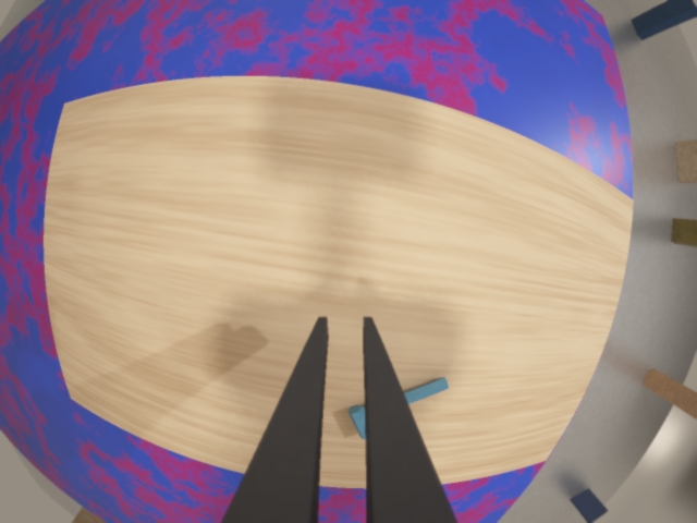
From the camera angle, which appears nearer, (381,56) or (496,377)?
(381,56)

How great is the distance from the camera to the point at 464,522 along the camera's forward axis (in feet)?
0.601

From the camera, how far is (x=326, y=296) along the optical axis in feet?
0.443

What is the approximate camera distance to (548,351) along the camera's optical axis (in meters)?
0.150

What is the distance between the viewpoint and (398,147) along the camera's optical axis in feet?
0.413

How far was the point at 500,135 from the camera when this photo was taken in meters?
0.127

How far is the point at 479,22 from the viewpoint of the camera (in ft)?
0.375

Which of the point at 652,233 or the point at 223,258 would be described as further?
the point at 652,233

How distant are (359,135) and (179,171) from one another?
98 mm

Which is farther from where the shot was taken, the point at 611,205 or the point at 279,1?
the point at 611,205

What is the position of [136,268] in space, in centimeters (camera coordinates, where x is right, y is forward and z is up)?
(-12.5, 12.7, -0.4)

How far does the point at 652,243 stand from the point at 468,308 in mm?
1802

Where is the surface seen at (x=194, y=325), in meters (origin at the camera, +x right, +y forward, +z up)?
(-0.087, 0.134, -0.036)

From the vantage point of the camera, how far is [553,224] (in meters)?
0.136

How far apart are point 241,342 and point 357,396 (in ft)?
0.239

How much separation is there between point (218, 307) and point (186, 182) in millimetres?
69

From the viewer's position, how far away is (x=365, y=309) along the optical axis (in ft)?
0.450
